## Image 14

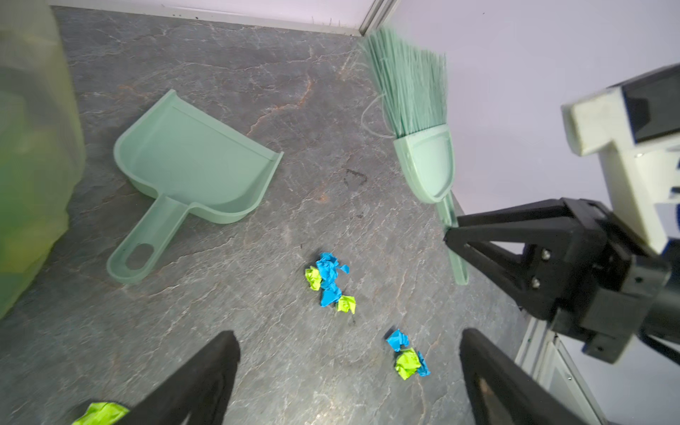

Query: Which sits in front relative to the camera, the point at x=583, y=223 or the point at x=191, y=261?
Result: point at x=583, y=223
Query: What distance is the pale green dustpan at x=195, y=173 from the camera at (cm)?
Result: 27.8
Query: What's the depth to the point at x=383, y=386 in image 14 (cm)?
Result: 30.1
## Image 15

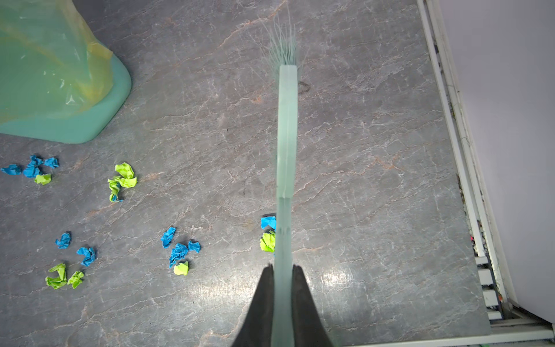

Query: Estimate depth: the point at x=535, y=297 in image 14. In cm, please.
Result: 16.4
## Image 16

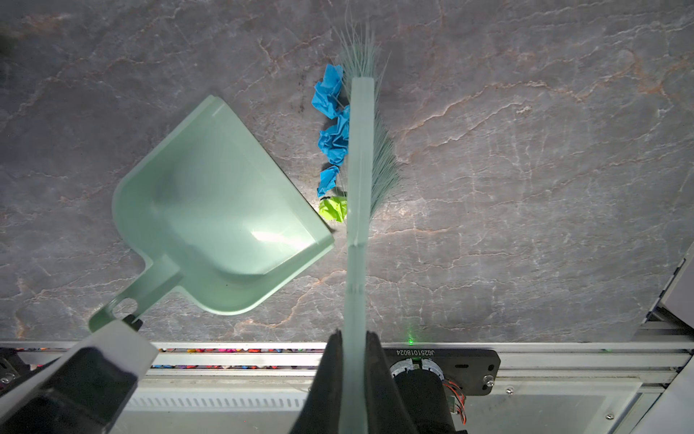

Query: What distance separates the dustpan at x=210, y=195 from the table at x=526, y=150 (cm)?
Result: 26.5
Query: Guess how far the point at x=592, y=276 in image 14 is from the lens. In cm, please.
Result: 14.1
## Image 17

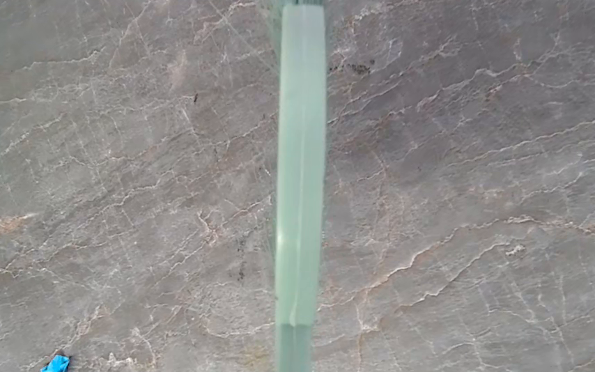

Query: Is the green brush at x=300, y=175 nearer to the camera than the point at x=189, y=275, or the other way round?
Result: green brush at x=300, y=175
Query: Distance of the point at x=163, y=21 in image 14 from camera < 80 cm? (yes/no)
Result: Yes.
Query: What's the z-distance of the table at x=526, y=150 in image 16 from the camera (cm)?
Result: 19.3
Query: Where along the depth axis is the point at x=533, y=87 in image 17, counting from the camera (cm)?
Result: 28.3
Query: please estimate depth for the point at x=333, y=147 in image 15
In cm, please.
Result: 33.8
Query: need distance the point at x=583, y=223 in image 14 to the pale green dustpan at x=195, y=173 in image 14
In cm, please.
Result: 35.3
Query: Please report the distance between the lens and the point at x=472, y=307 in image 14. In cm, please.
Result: 43.3
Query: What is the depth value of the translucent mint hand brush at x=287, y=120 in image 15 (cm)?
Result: 9.7
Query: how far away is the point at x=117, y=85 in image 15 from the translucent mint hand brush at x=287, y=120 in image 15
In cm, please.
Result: 42.2
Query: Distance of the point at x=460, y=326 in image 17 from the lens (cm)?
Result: 27.2
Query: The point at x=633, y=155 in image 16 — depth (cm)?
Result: 19.3
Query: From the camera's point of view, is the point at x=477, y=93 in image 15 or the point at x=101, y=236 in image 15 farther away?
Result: point at x=101, y=236 in image 15
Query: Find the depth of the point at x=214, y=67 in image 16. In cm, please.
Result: 17.5
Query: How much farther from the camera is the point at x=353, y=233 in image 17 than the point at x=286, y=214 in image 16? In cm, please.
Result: 7.2
